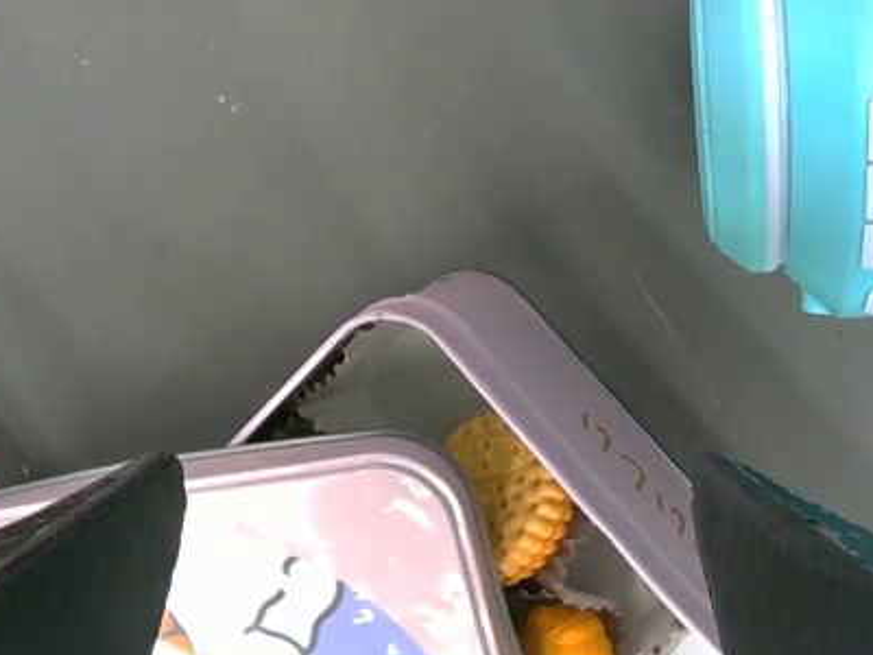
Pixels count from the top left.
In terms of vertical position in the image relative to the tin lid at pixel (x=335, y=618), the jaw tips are further up.
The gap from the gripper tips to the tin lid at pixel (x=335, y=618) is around 8.1 cm.
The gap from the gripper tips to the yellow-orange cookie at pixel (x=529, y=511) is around 7.7 cm.
